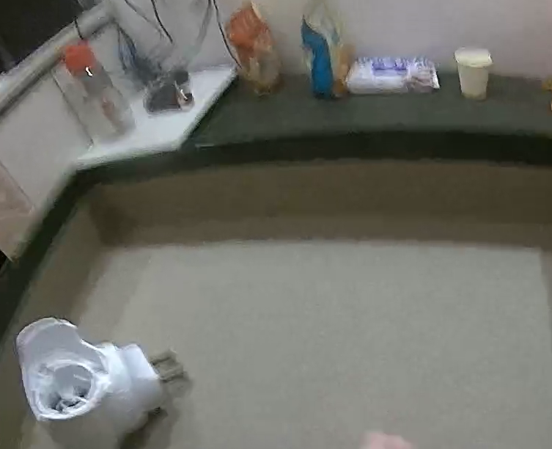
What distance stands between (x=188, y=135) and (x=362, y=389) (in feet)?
2.981

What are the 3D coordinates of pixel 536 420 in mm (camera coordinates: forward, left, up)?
(139, -100, -70)

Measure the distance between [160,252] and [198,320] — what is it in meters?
0.064

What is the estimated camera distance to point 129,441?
0.600ft

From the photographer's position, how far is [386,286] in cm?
20.3

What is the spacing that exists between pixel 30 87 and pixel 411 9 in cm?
85.4

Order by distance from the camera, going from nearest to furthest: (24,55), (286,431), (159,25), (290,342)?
(286,431), (290,342), (24,55), (159,25)

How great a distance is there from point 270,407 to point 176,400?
0.153 ft

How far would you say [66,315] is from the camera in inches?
9.85

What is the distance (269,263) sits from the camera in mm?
234

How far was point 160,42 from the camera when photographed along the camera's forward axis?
1153 millimetres

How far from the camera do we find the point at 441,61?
96.7cm

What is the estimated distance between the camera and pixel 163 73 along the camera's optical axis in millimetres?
1220

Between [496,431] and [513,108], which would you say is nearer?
[496,431]

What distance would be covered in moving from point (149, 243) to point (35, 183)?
82.8cm

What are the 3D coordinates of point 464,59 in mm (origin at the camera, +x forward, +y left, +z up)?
(831, -365, 357)

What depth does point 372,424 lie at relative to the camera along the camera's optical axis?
15.9 cm

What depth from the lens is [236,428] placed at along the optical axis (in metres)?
0.174

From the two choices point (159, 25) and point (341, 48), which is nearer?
point (341, 48)

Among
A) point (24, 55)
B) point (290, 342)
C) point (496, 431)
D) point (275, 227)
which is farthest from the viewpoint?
point (24, 55)

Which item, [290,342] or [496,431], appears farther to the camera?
[290,342]

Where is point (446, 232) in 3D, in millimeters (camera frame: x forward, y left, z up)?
(213, -84, -2)

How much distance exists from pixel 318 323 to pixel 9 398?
17.1cm
